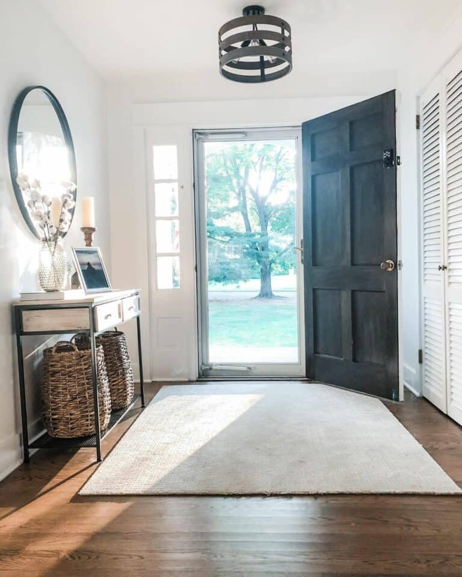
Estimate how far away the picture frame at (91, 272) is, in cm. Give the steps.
Edges: (84, 247), (98, 292)
Physical span ≈ 28.8 cm
Span in pixels = sqrt((98 - 84)^2 + (292 - 247)^2) = 47 px
Focal length ≈ 460 px
Depth = focal length * physical span / span in pixels = 460 * 28.8 / 47 = 281.9 cm
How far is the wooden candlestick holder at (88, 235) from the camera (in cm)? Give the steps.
Edges: (88, 226), (88, 247)
Physical span ≈ 13.2 cm
Span in pixels = 247 - 226 = 21 px
Depth = focal length * physical span / span in pixels = 460 * 13.2 / 21 = 289.1 cm
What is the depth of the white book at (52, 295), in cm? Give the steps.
Edges: (19, 296), (85, 293)
Physical span ≈ 33.8 cm
Span in pixels = sqrt((85 - 19)^2 + (296 - 293)^2) = 66 px
Depth = focal length * physical span / span in pixels = 460 * 33.8 / 66 = 235.6 cm
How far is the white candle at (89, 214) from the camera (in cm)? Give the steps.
Edges: (88, 196), (88, 227)
Physical span ≈ 20.2 cm
Span in pixels = 227 - 196 = 31 px
Depth = focal length * physical span / span in pixels = 460 * 20.2 / 31 = 299.7 cm
